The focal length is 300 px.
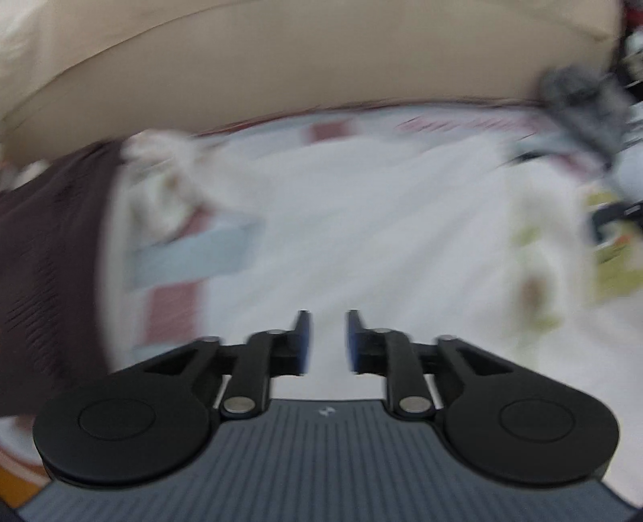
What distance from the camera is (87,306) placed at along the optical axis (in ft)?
0.650

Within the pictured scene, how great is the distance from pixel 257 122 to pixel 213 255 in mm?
306

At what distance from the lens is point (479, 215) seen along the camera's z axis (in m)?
0.311

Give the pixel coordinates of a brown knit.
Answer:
(44,273)

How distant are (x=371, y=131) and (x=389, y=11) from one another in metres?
0.235

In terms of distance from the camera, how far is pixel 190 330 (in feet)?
0.849

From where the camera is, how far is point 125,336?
24.1 centimetres

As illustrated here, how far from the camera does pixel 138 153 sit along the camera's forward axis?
1.152ft

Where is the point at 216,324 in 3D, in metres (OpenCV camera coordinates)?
(-0.101, 0.059, 0.260)

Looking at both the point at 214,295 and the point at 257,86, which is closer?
the point at 214,295

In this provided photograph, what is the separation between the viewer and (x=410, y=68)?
18.12 inches

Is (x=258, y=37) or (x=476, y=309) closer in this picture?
(x=476, y=309)

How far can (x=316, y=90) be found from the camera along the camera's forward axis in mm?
480

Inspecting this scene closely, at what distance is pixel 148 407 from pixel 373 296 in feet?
0.741

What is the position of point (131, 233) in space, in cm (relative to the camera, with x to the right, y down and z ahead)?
(-23.5, -3.4, 30.6)

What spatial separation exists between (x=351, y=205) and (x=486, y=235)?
0.159 m

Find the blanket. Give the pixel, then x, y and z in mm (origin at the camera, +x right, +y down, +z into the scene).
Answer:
(225, 249), at (-109, -13, 316)

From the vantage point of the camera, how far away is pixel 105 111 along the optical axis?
1.325 feet

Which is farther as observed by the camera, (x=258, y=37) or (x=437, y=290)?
(x=258, y=37)
